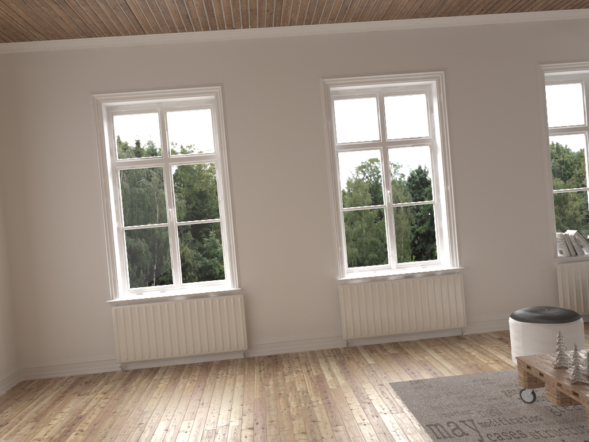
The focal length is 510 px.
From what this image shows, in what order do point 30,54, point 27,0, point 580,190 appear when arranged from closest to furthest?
point 27,0 → point 30,54 → point 580,190

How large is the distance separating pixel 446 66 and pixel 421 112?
0.50m

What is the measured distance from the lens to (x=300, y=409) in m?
3.49

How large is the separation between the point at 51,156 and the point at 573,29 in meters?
5.21

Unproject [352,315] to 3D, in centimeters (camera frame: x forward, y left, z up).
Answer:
(487, -55, -90)

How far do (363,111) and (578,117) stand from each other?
7.42 ft

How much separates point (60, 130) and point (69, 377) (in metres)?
2.28

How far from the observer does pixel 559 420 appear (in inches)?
117

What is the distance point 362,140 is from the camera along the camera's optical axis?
16.9ft

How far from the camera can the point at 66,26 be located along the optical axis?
14.3 feet

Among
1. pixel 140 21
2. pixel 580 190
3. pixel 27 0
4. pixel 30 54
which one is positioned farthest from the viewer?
pixel 580 190

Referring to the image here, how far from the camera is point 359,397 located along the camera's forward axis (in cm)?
361

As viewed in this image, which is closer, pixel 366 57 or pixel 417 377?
pixel 417 377

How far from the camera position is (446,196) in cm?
504

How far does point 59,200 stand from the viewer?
4.74 m

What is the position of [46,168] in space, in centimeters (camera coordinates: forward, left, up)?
(473, 230, 48)

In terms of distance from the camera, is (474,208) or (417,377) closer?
(417,377)

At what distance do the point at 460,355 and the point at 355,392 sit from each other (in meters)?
1.18

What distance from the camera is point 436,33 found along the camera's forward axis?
196 inches

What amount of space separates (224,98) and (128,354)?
2556mm

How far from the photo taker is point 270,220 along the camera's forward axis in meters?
4.89

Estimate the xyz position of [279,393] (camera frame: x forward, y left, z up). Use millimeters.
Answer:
(3824, 114, -1296)
